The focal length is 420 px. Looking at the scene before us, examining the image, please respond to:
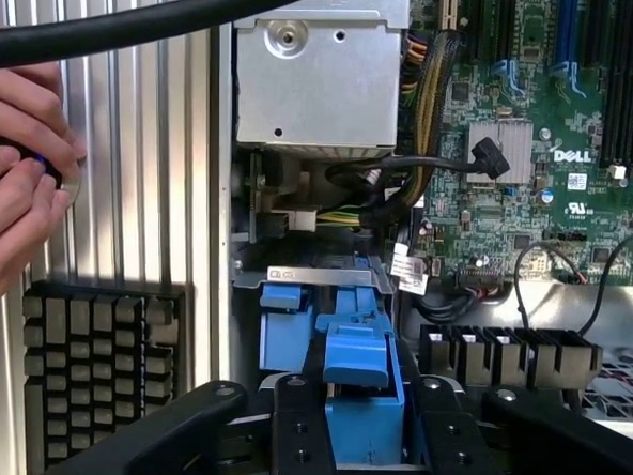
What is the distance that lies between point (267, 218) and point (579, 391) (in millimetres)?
210

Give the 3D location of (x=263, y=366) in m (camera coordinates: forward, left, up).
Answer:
(0.185, 0.023, -0.057)

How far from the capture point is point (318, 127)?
0.163 metres

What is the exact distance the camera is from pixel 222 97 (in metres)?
0.160

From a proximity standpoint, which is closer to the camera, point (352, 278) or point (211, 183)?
point (352, 278)

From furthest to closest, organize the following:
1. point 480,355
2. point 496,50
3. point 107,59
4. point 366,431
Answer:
point 107,59 → point 496,50 → point 480,355 → point 366,431

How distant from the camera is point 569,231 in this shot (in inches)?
11.88

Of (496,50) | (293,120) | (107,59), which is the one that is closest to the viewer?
(293,120)

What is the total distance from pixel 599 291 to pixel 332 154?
230 mm

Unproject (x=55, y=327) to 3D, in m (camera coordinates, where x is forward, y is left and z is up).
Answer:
(0.331, 0.205, -0.071)

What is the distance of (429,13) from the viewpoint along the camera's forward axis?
28.9 centimetres

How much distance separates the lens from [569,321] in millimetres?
324

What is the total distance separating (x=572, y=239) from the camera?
29.8 centimetres

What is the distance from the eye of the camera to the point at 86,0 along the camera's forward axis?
0.328 meters

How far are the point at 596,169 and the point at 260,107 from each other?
0.861 feet

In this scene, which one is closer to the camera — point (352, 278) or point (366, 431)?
point (366, 431)

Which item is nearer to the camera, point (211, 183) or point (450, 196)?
point (450, 196)

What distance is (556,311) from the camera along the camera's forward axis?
32.5 centimetres

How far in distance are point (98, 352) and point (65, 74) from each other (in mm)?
223

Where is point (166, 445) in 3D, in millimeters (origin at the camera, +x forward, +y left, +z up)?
(85, 30, -42)

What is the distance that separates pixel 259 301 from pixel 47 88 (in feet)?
0.733

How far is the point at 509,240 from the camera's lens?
309 millimetres

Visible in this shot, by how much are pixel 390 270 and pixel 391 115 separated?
0.117m
